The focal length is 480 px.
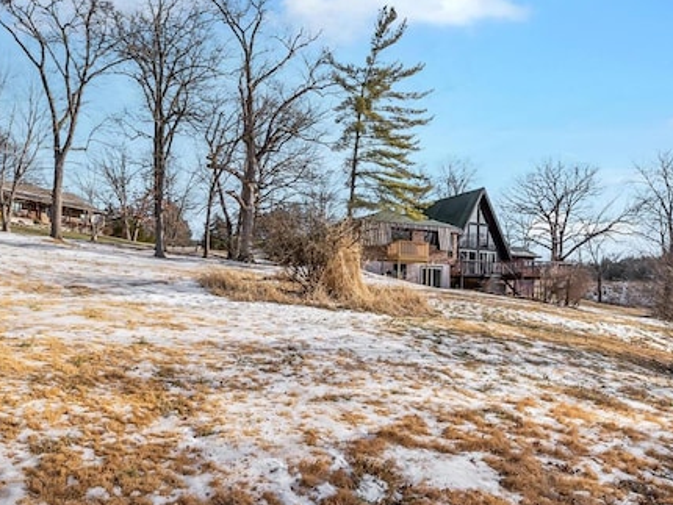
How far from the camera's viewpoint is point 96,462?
3.51m

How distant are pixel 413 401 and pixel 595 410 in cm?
220

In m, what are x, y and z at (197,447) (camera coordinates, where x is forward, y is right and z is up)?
(3.87, -1.12, -1.60)

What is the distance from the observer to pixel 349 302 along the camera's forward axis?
12.0 meters

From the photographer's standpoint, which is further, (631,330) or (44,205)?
(44,205)

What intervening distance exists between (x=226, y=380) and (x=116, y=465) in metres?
2.00

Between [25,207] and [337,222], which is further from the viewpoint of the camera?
[25,207]

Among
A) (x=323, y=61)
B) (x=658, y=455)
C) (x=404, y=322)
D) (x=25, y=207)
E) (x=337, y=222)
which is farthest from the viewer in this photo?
(x=25, y=207)

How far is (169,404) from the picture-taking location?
4.68 meters

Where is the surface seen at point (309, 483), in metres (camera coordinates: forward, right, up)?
(3.44, -0.20, -1.70)

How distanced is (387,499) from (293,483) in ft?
2.26

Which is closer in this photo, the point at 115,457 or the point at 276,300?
the point at 115,457

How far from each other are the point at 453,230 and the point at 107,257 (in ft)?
84.9

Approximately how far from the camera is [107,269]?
14570mm

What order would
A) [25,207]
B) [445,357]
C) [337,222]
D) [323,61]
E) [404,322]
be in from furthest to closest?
[25,207] → [323,61] → [337,222] → [404,322] → [445,357]

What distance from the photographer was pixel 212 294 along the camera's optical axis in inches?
451

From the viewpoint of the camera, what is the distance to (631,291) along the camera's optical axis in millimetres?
45229

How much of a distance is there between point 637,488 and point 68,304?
8998 millimetres

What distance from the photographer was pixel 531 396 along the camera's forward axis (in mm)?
5767

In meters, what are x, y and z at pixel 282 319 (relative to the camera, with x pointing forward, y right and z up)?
(9.13, -1.01, -1.29)

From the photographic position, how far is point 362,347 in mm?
7468

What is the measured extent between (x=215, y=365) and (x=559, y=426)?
158 inches

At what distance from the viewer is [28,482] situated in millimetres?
3170
